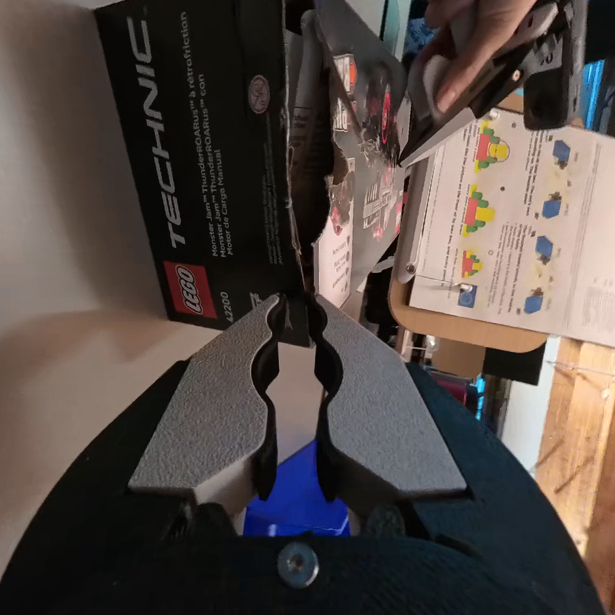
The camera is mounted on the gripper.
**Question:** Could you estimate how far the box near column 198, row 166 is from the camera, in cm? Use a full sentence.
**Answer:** From where the picture was taken, the box near column 198, row 166 is about 14.6 cm away.

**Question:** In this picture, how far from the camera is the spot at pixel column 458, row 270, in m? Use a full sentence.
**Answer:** Along the camera's viewing axis, the spot at pixel column 458, row 270 is 0.466 m out.

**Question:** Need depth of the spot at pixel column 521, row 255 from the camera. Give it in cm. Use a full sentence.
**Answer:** The camera sees the spot at pixel column 521, row 255 at a depth of 47.9 cm.

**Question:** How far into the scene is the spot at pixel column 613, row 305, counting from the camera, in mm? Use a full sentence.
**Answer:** The range from the camera to the spot at pixel column 613, row 305 is 505 mm.

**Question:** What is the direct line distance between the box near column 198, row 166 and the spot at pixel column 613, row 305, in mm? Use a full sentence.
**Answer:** The distance of the box near column 198, row 166 from the spot at pixel column 613, row 305 is about 605 mm.

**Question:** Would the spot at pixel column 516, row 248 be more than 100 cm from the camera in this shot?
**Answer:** No.

